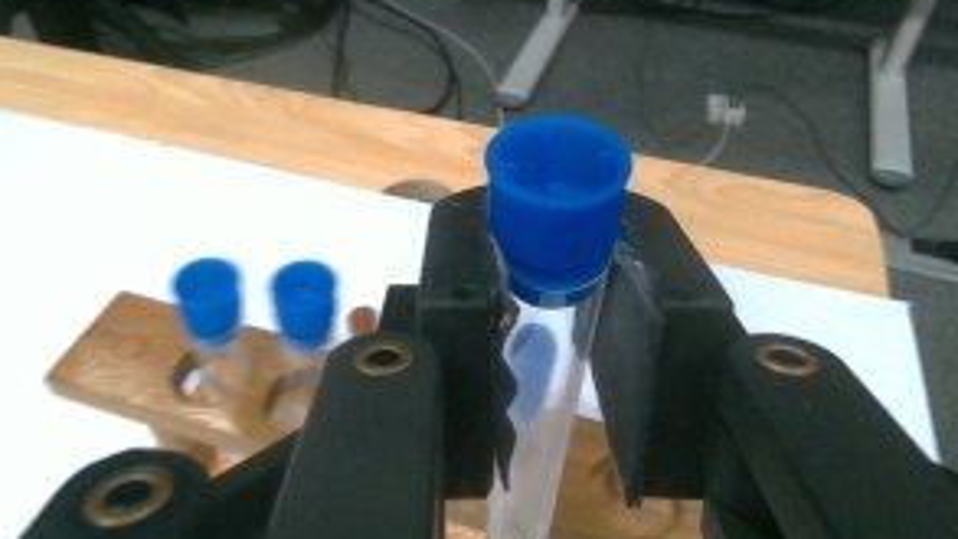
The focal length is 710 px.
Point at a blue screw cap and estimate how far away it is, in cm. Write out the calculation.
Position in the image: (302, 282)
Endpoints: (304, 262), (304, 347)
Apparent size = 347 - 262 = 85 px
Actual size ≈ 2.1 cm
Distance = focal length · actual size / apparent size = 710 · 2.1 / 85 = 17.5 cm
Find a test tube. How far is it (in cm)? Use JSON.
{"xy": [557, 161], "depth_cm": 7.4}
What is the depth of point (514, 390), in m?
0.085
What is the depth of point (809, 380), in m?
0.064
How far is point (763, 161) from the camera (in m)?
1.391
